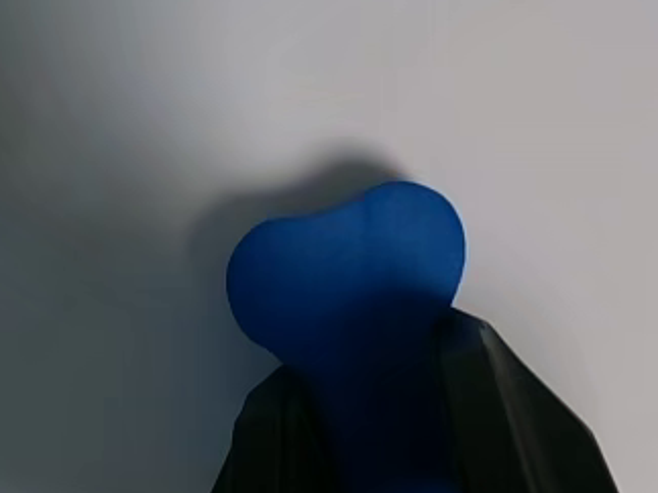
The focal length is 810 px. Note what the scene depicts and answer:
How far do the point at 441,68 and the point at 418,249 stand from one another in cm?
3.2

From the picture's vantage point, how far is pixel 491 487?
3.58 inches

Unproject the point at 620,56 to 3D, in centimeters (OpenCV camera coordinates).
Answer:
(5.0, -3.2, 13.7)

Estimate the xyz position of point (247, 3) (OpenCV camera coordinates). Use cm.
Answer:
(-1.4, -4.1, 14.0)

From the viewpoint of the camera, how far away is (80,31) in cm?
14.2

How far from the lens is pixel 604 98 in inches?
5.44

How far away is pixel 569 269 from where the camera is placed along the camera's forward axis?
142 millimetres

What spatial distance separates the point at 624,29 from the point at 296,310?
7.3 centimetres

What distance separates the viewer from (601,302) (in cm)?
14.2

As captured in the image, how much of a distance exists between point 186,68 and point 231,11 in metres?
0.012

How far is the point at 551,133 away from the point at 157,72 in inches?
2.72

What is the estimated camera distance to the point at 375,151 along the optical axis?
142 millimetres

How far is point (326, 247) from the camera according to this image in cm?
13.2

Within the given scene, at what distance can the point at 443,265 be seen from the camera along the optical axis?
5.21 inches
